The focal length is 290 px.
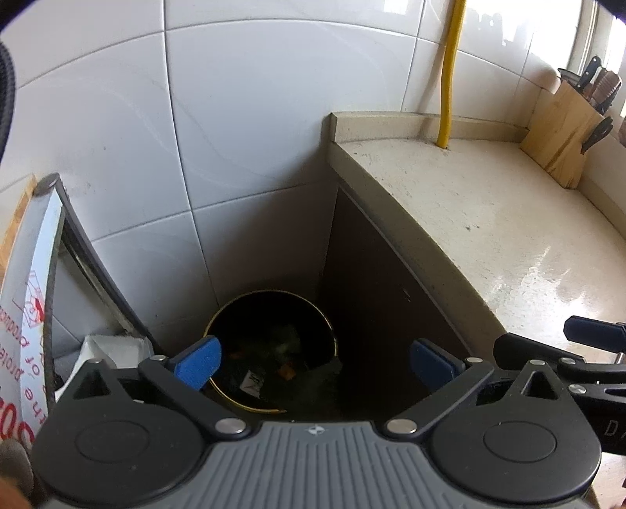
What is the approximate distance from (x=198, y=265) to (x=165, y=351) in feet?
0.896

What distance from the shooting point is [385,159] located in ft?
1.198

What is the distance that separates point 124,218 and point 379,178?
34.4 cm

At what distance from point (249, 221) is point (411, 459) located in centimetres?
43.0

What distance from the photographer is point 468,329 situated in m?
0.245

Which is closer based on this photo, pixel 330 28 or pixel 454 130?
pixel 330 28

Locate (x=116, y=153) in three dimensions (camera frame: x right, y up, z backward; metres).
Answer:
(-0.242, 0.139, -0.273)

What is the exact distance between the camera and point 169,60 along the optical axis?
0.226 meters

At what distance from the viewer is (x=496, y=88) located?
426 mm

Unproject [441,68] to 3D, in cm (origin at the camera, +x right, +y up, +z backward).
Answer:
(20.5, 32.4, -35.8)

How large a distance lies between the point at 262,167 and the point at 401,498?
15.88 inches

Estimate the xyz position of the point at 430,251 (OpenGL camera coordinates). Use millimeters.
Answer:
(114, 16, -272)

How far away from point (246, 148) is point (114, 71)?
0.205m

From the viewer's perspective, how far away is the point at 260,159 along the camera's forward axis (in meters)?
0.376

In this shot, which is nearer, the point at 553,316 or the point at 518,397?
the point at 518,397

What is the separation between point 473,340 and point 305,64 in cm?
36.2

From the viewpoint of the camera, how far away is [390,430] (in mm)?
55

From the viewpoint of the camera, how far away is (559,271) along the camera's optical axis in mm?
262

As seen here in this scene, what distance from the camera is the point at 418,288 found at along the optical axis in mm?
330

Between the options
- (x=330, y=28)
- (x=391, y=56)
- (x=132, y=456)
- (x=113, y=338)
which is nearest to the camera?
(x=132, y=456)

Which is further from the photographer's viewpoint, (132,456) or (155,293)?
(155,293)

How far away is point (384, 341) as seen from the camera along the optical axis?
0.440 m

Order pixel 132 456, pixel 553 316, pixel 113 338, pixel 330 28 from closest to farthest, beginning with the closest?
pixel 132 456
pixel 553 316
pixel 330 28
pixel 113 338
